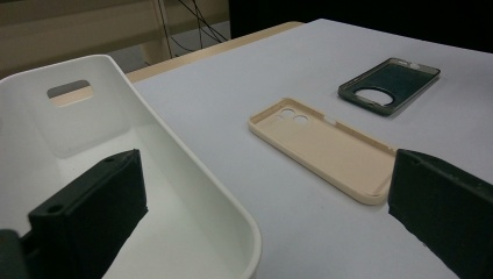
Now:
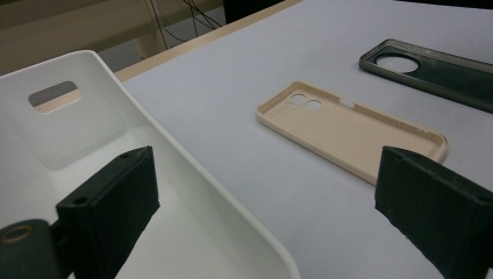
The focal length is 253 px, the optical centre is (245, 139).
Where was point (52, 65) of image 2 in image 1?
[72, 65]
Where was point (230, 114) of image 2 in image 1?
[225, 122]
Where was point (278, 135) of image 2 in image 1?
[266, 144]
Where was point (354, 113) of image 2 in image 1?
[335, 130]
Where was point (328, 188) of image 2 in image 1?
[304, 193]
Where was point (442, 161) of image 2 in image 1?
hidden
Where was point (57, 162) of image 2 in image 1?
[64, 151]
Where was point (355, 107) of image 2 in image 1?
[337, 125]
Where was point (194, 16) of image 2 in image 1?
[201, 28]
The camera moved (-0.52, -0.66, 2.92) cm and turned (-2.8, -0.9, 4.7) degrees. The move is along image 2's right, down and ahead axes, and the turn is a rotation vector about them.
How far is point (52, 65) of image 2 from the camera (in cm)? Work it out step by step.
Same point in image 1: (72, 65)
Lens distortion: small
With the camera's turn undone = (72, 65) rotated by (2.8, 0.9, -4.7) degrees = (69, 67)
Disparity in x = 69 − 52 = 17 px
Pixels from centre = 69 − 245 = -176 px
Depth = (focal length × move right − pixels from centre × move ahead) ÷ disparity = (253 × (-0.52) − (-176) × 2.92) ÷ 17 = (-131.56 − (-513.92)) ÷ 17 = 382.36 ÷ 17 = 22.5 cm
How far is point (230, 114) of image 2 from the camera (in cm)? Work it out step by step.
Same point in image 1: (225, 122)
Lens distortion: small
With the camera's turn undone = (225, 122) rotated by (2.8, 0.9, -4.7) degrees = (227, 111)
Disparity in x = 227 − 230 = -3 px, too small to triangulate
Depth ≈ 29.0 cm
